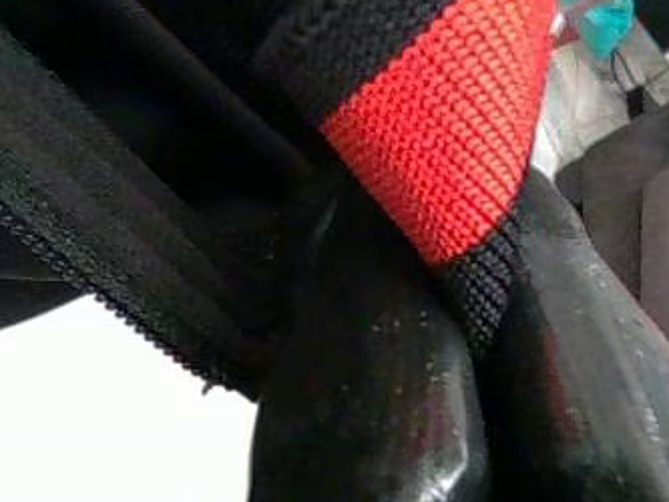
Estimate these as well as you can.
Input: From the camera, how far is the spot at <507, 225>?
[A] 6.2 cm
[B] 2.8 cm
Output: A
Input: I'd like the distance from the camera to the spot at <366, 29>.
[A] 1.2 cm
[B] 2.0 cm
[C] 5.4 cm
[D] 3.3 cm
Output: C
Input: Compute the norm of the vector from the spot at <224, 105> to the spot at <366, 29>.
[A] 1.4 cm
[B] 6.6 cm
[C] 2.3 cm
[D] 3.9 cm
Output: D
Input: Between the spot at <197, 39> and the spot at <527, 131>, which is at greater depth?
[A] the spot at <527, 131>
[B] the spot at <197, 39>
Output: B
